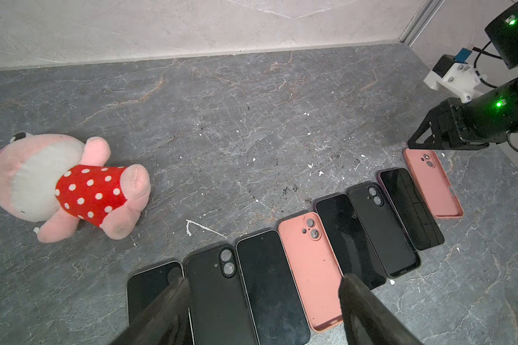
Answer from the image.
- For my lab report, what is the width of the phone case at (313, 263)?
A. 5 inches B. 3 inches C. 9 inches
- B
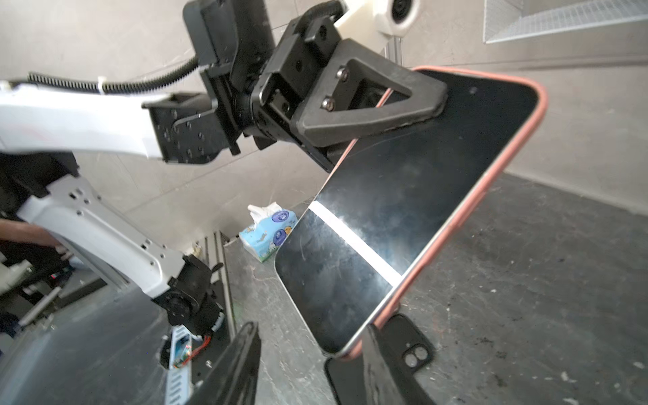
- For my lab report, what is the width of the phone at (410, 179)? Round it.
- 3 inches.
